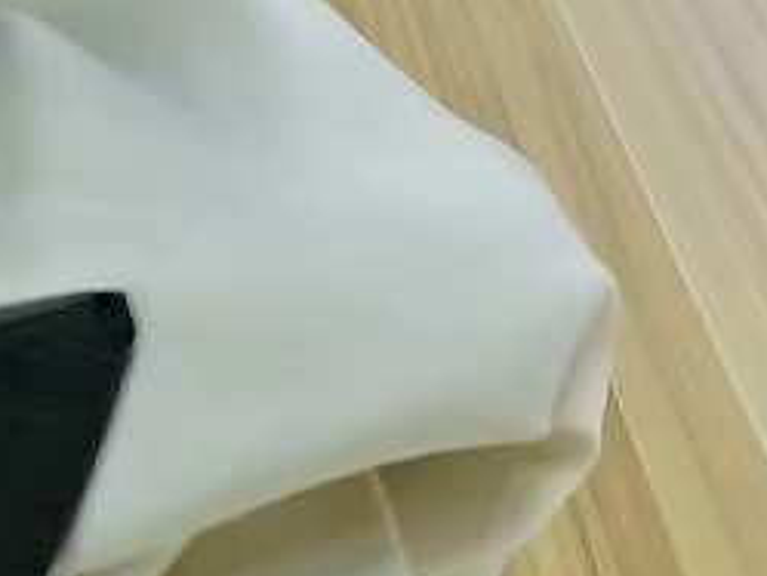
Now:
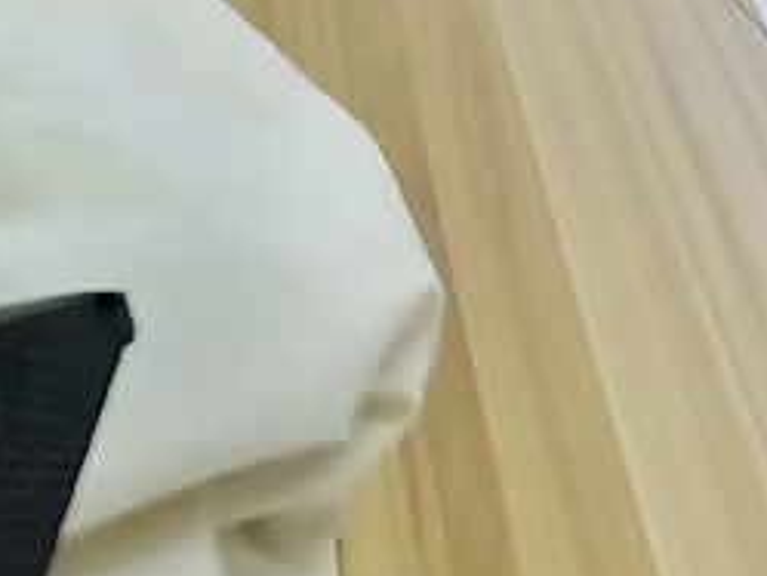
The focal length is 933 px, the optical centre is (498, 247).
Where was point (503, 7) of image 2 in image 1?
[579, 26]
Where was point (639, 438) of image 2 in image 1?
out of view
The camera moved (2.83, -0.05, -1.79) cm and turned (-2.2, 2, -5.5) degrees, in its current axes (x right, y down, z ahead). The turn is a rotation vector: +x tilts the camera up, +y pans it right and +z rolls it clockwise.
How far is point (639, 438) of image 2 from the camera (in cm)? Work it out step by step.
Same point in image 1: out of view, so can't triangulate
Depth by eye ≈ 33.3 cm
